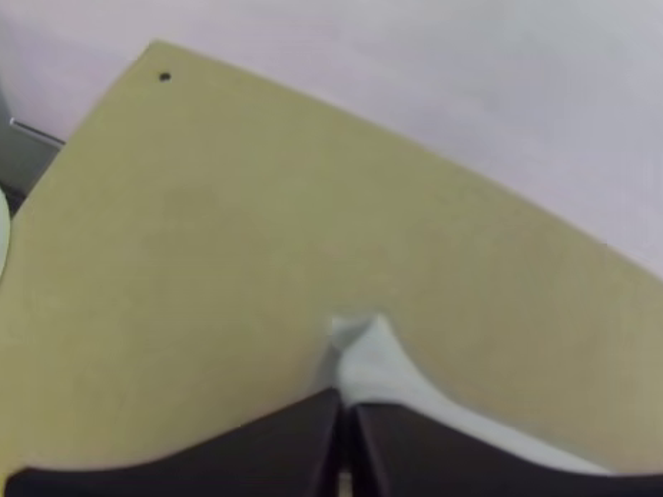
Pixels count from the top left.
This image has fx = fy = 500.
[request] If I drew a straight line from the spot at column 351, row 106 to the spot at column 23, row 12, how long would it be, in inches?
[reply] 16.1 inches
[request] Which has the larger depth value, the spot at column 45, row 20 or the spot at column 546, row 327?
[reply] The spot at column 45, row 20
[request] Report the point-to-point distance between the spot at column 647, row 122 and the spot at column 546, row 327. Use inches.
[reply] 8.1 inches
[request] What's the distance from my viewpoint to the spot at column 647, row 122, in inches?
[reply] 12.5 inches
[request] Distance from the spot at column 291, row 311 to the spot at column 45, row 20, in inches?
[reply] 19.1 inches
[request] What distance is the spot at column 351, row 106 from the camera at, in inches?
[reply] 16.7 inches
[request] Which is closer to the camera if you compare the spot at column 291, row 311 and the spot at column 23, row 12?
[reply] The spot at column 291, row 311
